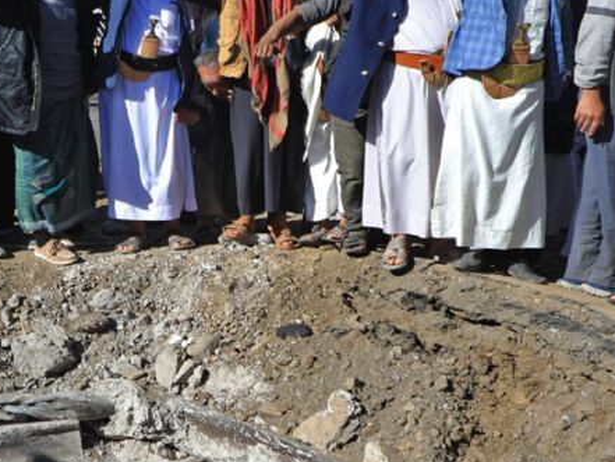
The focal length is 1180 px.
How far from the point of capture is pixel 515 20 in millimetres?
5684

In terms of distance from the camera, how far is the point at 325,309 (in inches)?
229

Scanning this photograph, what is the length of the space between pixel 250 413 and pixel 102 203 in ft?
9.59

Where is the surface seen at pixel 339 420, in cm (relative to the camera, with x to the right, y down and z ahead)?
(14, 85, 527)

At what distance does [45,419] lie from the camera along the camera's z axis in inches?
216

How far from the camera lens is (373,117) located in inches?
239

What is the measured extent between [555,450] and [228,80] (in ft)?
8.50

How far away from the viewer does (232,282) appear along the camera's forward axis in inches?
241

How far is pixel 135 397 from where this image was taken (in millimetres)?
5618

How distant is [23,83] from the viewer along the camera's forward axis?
607cm

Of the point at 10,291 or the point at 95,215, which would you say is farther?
the point at 95,215

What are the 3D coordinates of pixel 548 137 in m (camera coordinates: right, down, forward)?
(1.18, -0.45, 5.98)

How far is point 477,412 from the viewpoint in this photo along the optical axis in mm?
5239

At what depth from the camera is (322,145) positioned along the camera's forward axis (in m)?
6.34

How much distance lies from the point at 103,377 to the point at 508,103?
2.37 metres

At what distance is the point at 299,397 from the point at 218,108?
1842 mm

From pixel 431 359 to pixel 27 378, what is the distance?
6.59ft

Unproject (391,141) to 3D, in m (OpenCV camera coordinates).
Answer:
(0.41, -0.44, 5.98)

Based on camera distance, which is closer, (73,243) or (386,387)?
(386,387)

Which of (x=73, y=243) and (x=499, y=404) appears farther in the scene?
(x=73, y=243)

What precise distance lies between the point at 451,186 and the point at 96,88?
6.49 ft
